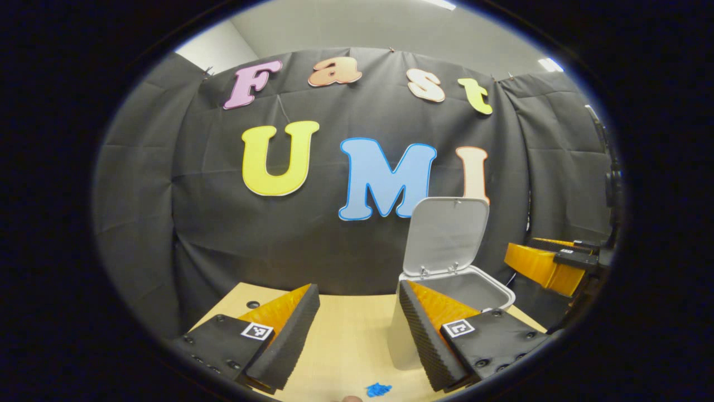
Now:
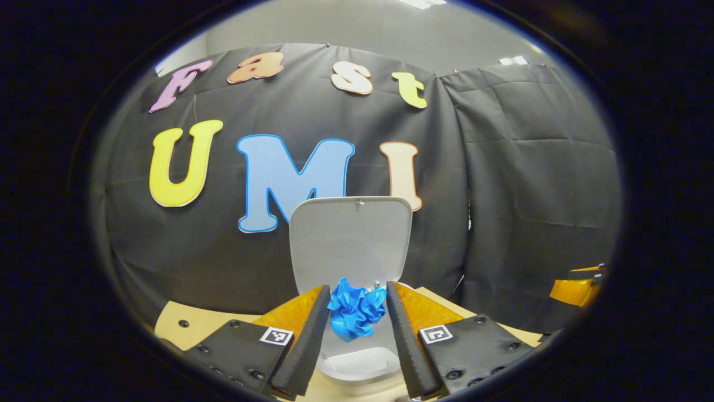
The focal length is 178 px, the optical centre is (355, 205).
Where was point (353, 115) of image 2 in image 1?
[433, 122]
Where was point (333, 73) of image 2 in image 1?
[409, 81]
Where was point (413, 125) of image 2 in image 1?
[482, 130]
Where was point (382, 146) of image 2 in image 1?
[458, 150]
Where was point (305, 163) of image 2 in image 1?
[398, 163]
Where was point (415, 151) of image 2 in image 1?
[485, 155]
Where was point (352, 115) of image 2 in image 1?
[431, 121]
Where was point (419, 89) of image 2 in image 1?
[484, 95]
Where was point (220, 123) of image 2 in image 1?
[316, 124]
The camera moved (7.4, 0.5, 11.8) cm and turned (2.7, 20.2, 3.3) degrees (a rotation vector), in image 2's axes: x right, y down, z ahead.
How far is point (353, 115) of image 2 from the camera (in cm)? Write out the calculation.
Same point in image 1: (433, 122)
Lens distortion: too large to triangulate
Depth by eye ≈ 59.1 cm
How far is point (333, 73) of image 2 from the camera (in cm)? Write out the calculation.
Same point in image 1: (409, 81)
Lens distortion: too large to triangulate
Depth by eye ≈ 57.2 cm
